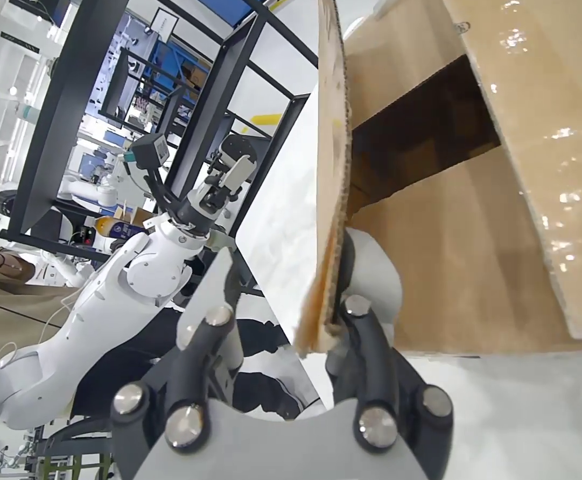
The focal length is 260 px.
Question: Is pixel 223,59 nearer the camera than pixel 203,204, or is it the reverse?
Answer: pixel 203,204

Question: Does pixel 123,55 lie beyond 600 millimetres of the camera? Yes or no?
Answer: yes

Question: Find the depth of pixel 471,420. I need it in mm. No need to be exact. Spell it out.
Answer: two hundred twenty millimetres

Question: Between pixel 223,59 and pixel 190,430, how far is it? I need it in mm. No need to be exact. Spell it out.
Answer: one thousand seventy-five millimetres

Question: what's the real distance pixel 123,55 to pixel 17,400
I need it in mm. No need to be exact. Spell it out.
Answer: one thousand three hundred ninety-two millimetres

